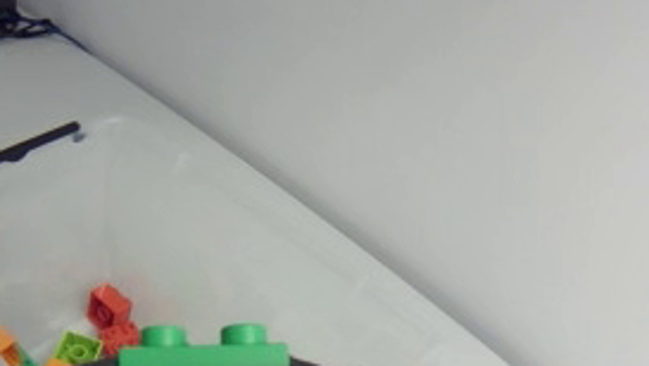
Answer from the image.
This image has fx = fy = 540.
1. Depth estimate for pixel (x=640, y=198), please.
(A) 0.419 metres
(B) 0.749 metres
A
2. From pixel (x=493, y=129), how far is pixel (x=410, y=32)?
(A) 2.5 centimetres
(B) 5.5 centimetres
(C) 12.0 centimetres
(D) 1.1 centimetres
C
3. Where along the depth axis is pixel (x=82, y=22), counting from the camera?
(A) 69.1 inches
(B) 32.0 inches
B
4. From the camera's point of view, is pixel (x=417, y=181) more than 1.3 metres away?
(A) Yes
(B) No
B
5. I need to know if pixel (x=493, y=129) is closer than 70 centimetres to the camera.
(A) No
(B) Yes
B
